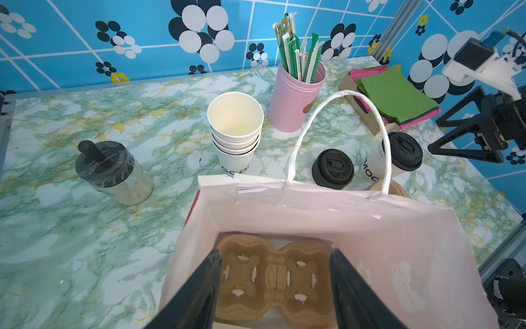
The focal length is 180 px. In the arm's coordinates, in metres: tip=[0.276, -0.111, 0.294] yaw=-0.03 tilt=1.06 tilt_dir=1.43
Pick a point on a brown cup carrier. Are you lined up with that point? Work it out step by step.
Brown cup carrier: pixel (267, 278)
Spot straight below the gripper: (241, 275)
Gap right in the picture ≈ 0.040 m
Gap up in the picture ≈ -0.005 m
Picture right, in the arm's axes = (cos(yaw), sin(yaw)) = (cos(-0.03), sin(-0.03)) = (1.000, -0.030)
Picture up, in the arm's axes = (-sin(yaw), cos(yaw)) = (0.030, 1.000)
Move = gap right * picture right + gap up * picture up = 0.040 * (1.000, -0.030) + (-0.005) * (0.030, 1.000) = (0.040, -0.006) m
New position = tip + move = (0.276, -0.111) + (0.040, -0.006) = (0.316, -0.117) m
Length of the move = sqrt(0.040^2 + (-0.006)^2) = 0.040 m
Lined up (within 0.02 m)? 0.040 >= 0.02, so no
